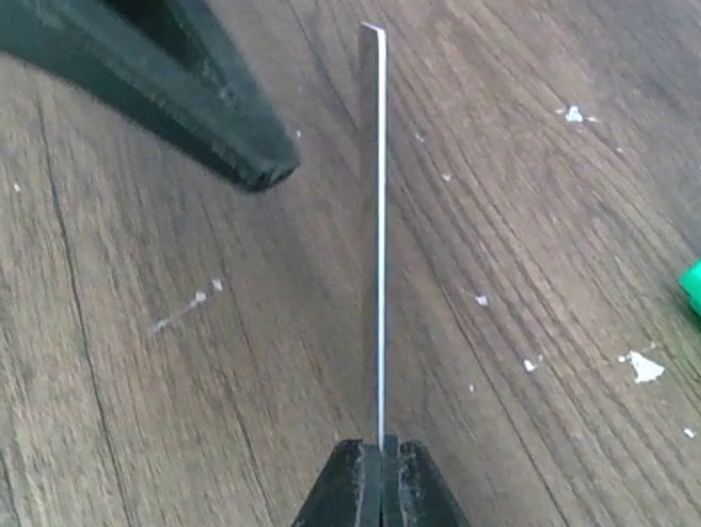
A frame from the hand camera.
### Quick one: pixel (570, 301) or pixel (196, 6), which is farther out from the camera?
Pixel (570, 301)

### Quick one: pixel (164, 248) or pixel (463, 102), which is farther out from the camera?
Pixel (463, 102)

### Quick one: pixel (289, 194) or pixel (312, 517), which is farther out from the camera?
Pixel (289, 194)

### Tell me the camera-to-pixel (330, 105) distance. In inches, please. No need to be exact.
13 in

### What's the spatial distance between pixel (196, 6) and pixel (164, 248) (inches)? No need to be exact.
5 in

